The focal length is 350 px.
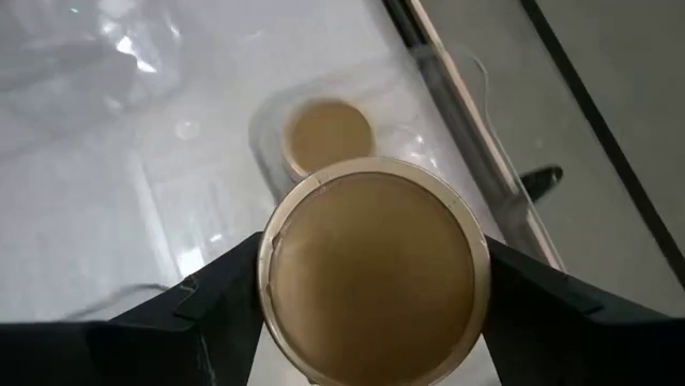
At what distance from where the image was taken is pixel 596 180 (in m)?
1.322

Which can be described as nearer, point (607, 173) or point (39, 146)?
point (39, 146)

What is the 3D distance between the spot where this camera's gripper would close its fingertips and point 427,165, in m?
0.242

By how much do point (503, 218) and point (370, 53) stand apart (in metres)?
0.210

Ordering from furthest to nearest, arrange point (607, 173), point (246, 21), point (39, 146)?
point (607, 173), point (246, 21), point (39, 146)

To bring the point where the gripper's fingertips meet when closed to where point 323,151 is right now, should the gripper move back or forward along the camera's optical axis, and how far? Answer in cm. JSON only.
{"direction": "forward", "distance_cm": 9.9}

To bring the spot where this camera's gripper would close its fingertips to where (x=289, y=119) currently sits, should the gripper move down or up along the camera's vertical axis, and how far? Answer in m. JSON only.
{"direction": "up", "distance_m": 0.063}

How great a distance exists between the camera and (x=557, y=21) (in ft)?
4.894

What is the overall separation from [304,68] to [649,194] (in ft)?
5.174

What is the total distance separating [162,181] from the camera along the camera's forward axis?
0.306 metres

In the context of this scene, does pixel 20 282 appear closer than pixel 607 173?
Yes

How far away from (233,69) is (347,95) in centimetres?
11.4

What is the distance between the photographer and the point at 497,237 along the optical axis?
32.1cm

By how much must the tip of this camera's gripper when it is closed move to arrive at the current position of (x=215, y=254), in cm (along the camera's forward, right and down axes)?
(18.8, -11.6, 3.4)

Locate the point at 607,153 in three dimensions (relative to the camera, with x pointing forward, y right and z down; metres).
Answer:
(1.357, 1.047, -0.153)

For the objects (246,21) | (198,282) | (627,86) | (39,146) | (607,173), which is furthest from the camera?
(627,86)

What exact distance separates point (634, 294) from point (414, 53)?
1382 millimetres

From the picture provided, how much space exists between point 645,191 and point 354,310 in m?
1.717

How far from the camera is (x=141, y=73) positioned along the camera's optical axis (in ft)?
1.077

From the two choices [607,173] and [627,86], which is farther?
[627,86]

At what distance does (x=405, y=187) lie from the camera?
0.089 m

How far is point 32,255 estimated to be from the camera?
0.280 meters

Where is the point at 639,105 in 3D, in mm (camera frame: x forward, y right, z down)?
(1433, 1239, -361)

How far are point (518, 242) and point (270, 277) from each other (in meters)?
0.294

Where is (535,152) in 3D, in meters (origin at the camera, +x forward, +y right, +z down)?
(1.317, 0.740, -0.152)

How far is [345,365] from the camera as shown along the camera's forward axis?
8.4 centimetres

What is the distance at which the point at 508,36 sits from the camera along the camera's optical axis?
144.3cm
